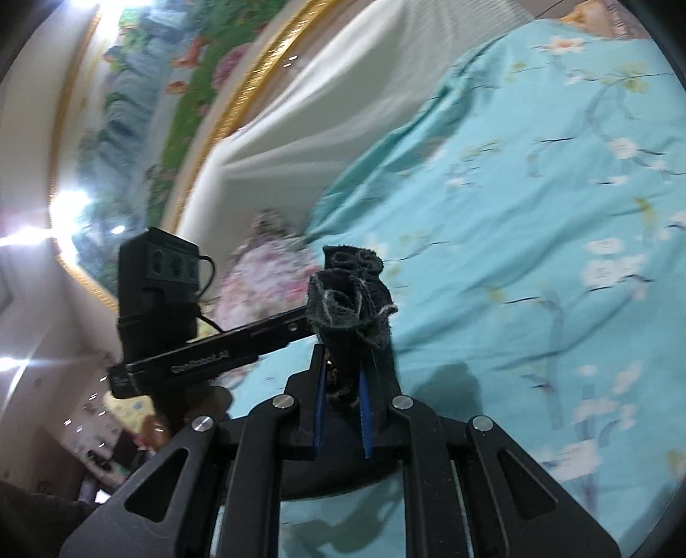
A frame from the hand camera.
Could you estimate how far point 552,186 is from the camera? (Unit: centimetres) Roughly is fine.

It's roughly 17 cm from the lens.

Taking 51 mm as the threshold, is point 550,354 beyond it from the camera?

yes

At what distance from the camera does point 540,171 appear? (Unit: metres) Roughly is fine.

It's 0.18 m away.

